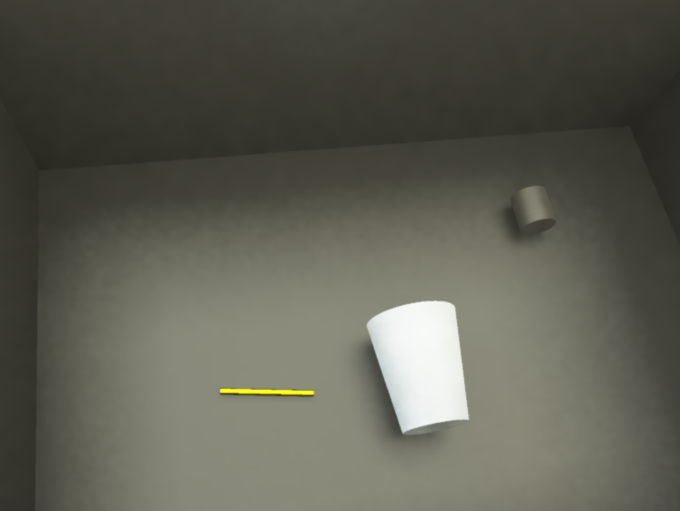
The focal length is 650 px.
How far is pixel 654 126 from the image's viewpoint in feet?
2.081

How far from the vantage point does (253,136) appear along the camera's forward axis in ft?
1.879

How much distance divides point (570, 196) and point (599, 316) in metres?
0.122

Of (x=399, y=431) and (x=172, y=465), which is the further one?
(x=399, y=431)

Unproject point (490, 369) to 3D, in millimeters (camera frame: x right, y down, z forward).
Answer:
(125, 95, 541)

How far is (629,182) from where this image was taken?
2.104ft

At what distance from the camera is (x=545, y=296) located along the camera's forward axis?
0.577 meters

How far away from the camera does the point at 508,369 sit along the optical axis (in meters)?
0.543

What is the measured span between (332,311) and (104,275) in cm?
19.0

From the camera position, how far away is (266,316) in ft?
1.756

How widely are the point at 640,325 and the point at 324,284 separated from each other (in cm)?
28.4

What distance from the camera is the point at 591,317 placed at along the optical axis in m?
0.574

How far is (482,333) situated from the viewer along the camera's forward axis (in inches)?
21.80

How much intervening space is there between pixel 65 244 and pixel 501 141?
1.358 ft

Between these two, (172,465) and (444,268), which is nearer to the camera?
(172,465)

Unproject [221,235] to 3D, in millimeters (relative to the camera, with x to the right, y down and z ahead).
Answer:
(-102, -17, 561)

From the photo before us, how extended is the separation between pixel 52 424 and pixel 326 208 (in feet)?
0.925

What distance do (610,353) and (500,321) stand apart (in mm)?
99

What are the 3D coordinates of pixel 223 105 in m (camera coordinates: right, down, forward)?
(-0.095, -0.122, 0.526)

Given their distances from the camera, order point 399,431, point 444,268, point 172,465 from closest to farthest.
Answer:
point 172,465
point 399,431
point 444,268

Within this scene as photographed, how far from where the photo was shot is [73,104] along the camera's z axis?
49.4 centimetres

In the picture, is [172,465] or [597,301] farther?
[597,301]

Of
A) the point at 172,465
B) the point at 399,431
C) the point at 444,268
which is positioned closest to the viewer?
the point at 172,465
